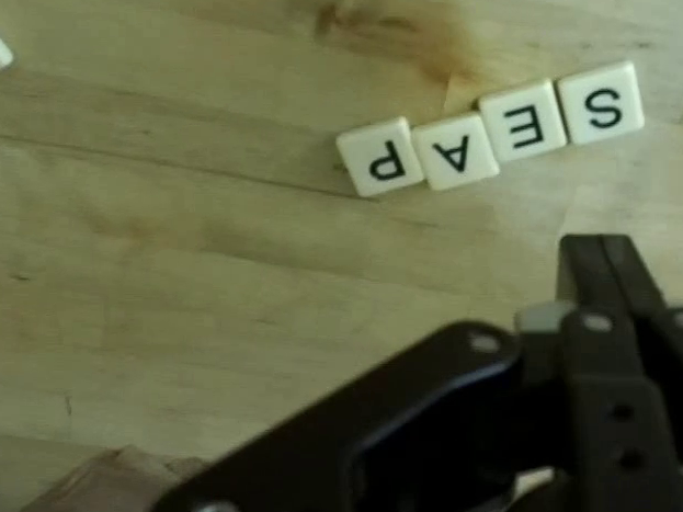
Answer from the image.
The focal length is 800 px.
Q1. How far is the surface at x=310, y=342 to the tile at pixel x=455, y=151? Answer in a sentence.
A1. Measured in 3D, the distance from the surface at x=310, y=342 to the tile at pixel x=455, y=151 is 8.3 centimeters.

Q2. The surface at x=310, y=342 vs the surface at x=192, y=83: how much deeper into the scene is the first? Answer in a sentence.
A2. The range offset of the surface at x=310, y=342 beyond the surface at x=192, y=83 is 5.3 centimeters.

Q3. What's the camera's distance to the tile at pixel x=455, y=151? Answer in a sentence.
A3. The distance from the camera to the tile at pixel x=455, y=151 is 20.2 centimeters.

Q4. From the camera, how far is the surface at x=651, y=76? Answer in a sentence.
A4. The image puts the surface at x=651, y=76 at a depth of 18.8 centimeters.

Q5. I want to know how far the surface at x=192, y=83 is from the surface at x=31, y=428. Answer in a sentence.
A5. The actual distance between the surface at x=192, y=83 and the surface at x=31, y=428 is close to 14.6 centimeters.

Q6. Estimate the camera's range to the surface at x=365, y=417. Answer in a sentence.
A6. The camera is separated from the surface at x=365, y=417 by 10.4 centimeters.

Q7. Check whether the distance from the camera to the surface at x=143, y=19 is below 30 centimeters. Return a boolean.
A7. true

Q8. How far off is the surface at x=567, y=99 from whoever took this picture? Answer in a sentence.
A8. From the look of it, the surface at x=567, y=99 is 19.0 centimeters from the camera.

